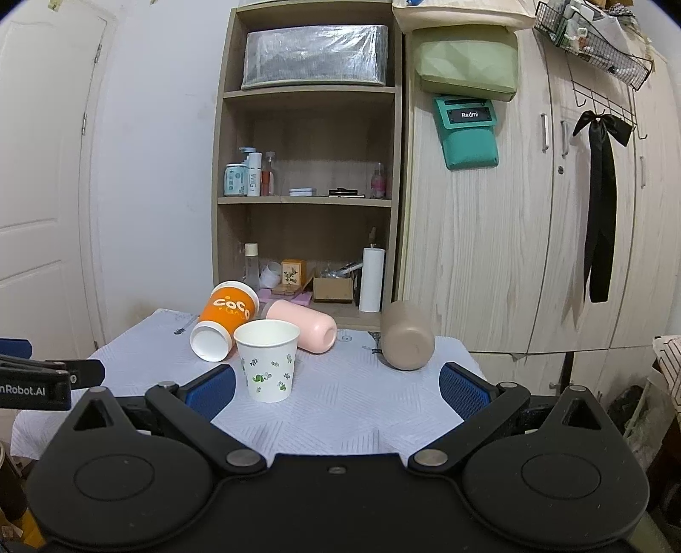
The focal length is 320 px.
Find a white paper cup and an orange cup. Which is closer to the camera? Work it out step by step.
White paper cup: at (273, 369), depth ≈ 33.9 cm
Orange cup: at (233, 304), depth ≈ 47.9 cm
Comparison: 33.9 < 47.9
Closer: white paper cup
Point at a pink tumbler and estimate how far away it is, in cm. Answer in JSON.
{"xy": [318, 327], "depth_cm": 46.7}
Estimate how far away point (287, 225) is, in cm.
109.6
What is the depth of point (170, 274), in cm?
127.0
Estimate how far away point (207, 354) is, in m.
0.433
